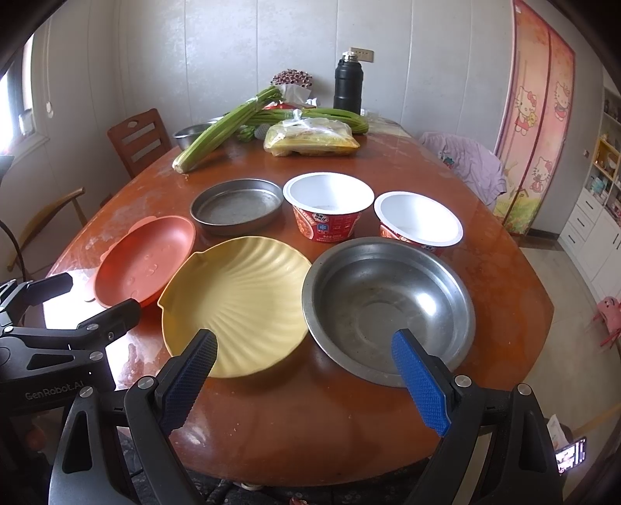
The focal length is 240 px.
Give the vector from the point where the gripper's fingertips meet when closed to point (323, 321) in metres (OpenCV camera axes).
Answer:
(0.011, 0.006, 0.052)

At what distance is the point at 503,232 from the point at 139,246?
58.6cm

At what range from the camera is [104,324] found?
93 mm

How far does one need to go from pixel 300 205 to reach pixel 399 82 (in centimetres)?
123.1

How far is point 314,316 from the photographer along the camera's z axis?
164 mm

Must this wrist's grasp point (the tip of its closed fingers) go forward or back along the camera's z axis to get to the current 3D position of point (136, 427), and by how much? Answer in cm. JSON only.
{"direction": "back", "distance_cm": 8.5}

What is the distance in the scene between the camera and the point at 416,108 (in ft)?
3.34

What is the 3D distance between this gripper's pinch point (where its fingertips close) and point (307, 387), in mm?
67

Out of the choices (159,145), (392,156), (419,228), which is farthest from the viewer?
(159,145)

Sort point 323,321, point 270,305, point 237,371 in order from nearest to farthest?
point 237,371
point 323,321
point 270,305

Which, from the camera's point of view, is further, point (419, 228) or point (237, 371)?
point (419, 228)

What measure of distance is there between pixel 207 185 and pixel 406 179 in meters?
0.39

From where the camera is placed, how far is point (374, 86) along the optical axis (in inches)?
37.47

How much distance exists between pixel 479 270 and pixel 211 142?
0.58m

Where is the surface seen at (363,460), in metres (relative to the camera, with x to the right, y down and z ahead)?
(0.039, 0.136, 0.124)

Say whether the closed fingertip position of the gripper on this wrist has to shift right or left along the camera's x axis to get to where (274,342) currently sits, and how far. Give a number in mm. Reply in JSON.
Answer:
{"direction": "left", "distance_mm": 26}

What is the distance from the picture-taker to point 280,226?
310 mm

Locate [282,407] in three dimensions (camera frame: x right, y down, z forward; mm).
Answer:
(-18, 104, 155)

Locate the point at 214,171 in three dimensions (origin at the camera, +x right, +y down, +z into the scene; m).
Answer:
(-0.197, -0.203, 0.458)

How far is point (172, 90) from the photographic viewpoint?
0.90 metres

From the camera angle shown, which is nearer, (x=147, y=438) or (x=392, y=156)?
(x=147, y=438)

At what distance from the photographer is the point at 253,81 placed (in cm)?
93.3

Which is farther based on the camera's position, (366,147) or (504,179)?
(504,179)

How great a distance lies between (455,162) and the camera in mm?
1073

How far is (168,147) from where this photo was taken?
1.12 metres

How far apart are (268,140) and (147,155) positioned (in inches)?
37.46

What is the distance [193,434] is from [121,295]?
0.586 ft
